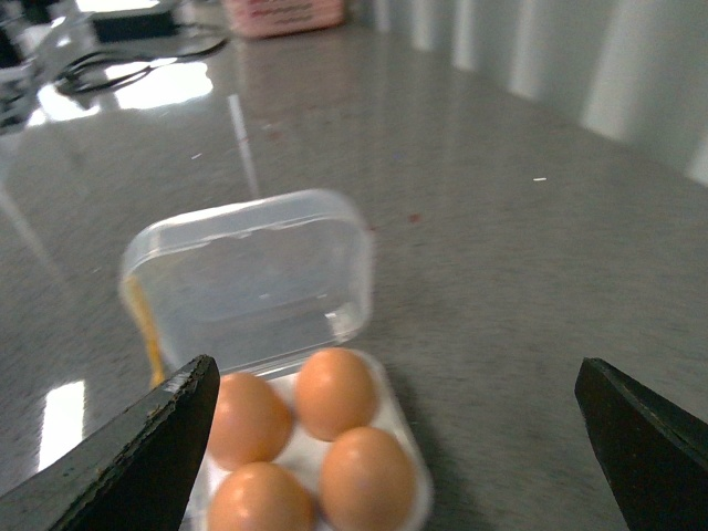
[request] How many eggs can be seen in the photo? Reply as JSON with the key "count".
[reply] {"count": 4}
[request] If you stretched a string from the box at (404, 440) straight to the egg at (365, 478), how long would it be?
[reply] 3.3 centimeters
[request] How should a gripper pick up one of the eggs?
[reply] It should close slowly around the egg with a light, even grip so the shell doesn't crack.
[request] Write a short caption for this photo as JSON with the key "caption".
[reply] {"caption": "Brown eggs in an open clear plastic container on a shiny grey surface, seen between dark gripper fingers"}
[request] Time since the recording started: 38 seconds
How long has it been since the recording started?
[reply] It has been 38 seconds since the recording started.
[request] Quick sanity check: the box at (404, 440) more than 9 centimeters out from the camera? Yes or no?
[reply] yes
